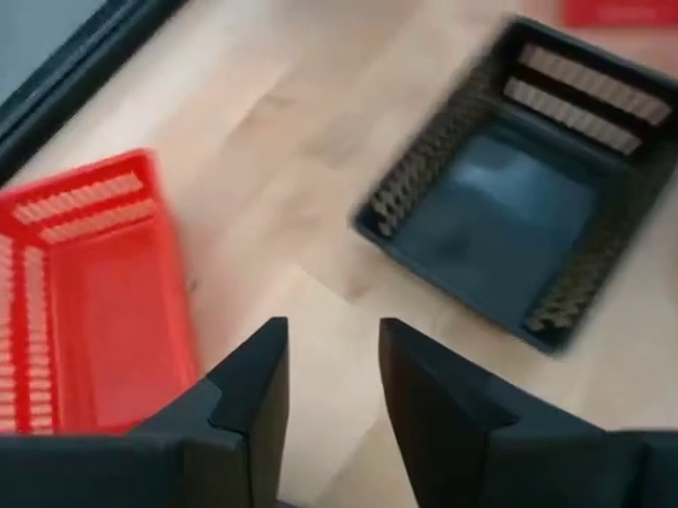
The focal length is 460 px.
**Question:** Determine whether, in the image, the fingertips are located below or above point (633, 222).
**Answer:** below

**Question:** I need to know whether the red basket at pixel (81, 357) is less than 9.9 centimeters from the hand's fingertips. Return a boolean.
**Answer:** false

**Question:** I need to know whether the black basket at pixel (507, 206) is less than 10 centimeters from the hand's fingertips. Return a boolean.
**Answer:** false

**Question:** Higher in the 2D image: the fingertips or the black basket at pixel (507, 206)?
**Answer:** the black basket at pixel (507, 206)

